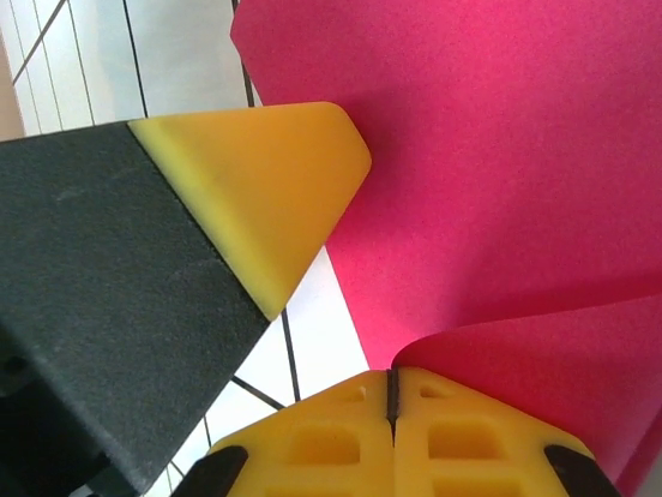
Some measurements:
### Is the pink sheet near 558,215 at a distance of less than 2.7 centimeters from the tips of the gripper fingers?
no

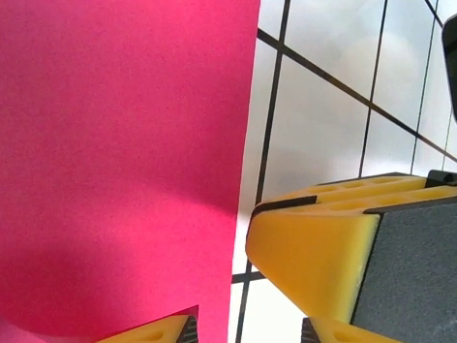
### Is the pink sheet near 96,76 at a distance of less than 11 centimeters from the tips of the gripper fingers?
yes

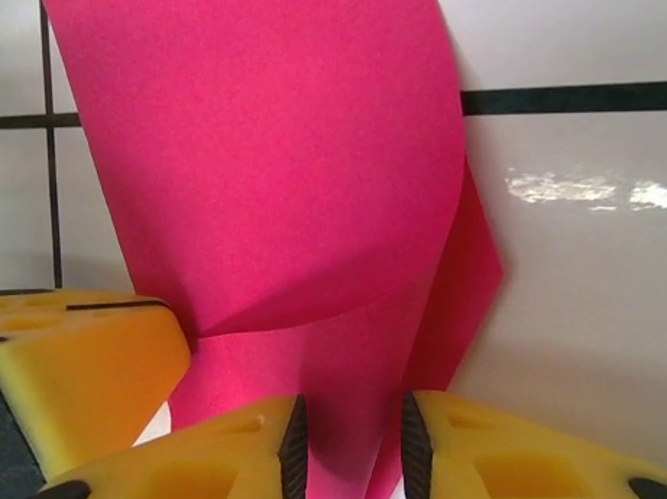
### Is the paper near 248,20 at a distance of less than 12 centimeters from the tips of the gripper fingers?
yes

